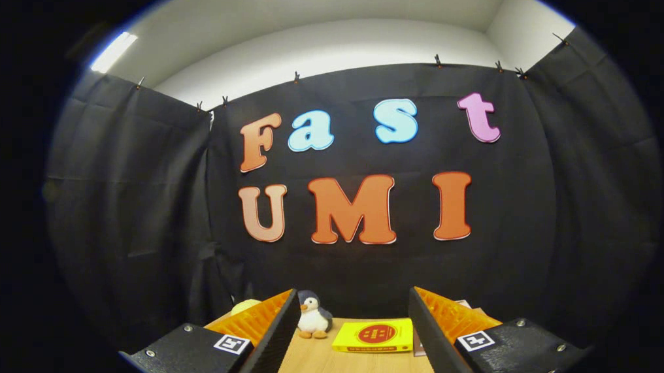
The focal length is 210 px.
Prompt: the depth at pixel (246, 145) in centimetres?
Response: 120.2 centimeters

Prompt: Quick one: depth of pixel (377, 287) in centimetres?
Response: 82.5 centimeters

Prompt: Find the distance between pixel (244, 230) and the camera. Answer in centimetres.
Response: 112.0 centimeters

Prompt: Tell me how far into the scene pixel (352, 64) sits, measured from the camera. Answer in centimetres.
Response: 115.2 centimeters

Prompt: What depth does the camera see pixel (227, 249) at in centimetres?
Response: 114.0 centimeters

Prompt: Under 200 centimeters from the camera, pixel (342, 115)? Return a boolean.
Response: true

Prompt: the depth at pixel (222, 267) in centimetres?
Response: 110.3 centimeters

